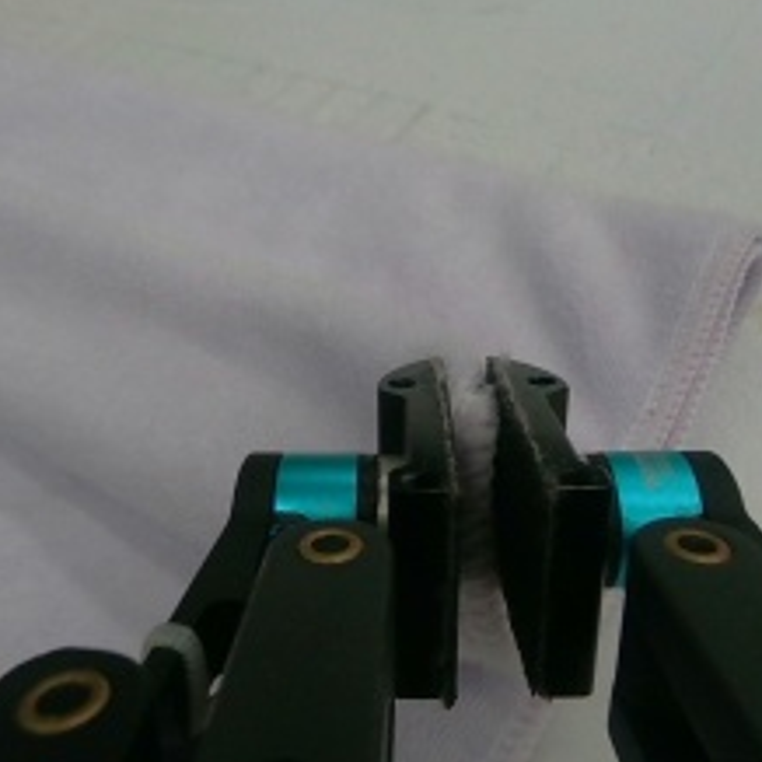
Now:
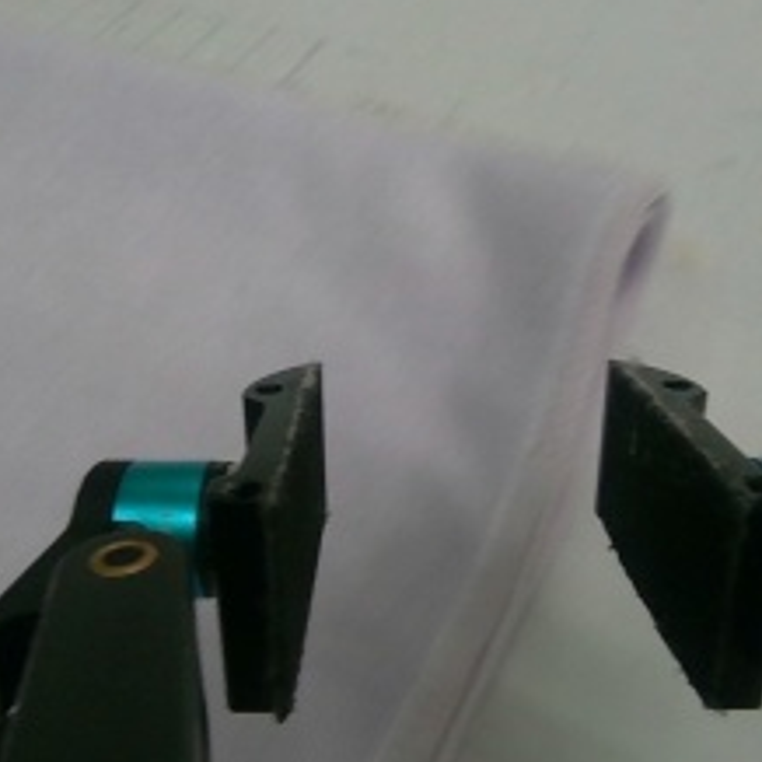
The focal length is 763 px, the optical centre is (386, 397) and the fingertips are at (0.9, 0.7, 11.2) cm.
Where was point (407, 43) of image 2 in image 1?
[509, 106]
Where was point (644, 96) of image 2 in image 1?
[737, 158]
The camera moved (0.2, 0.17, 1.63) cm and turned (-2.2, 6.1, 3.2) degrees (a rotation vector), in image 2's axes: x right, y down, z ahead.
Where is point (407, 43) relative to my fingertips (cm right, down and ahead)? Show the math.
Match in image 1: (509, 106)
Lens distortion: small
Without the rotation = (509, 106) rotated by (2.2, -6.1, -3.2) degrees = (411, 71)
Disparity in y = 71 - 43 = 28 px
Pixels from centre = 71 - 397 = -326 px
Depth = (focal length · move down - pixels from centre · move ahead) / disparity = (763 · 0.17 - (-326) · 1.63) / 28 = (129.71 - (-531.38)) / 28 = 661.09 / 28 = 23.6 cm
Right of the camera = (x - centre x) · depth / focal length = (407 - 386) · 23.6 / 763 = 0.6 cm
Down from the camera = (y - centre y) · depth / focal length = (43 - 397) · 23.6 / 763 = -10.9 cm
Offset = (right, down, depth) - fingertips = (0.6, -10.9, 23.6) - (0.9, 0.7, 11.2) = (-0.3, -11.6, 12.4) cm
If I closed now, would that point be between the fingertips? no
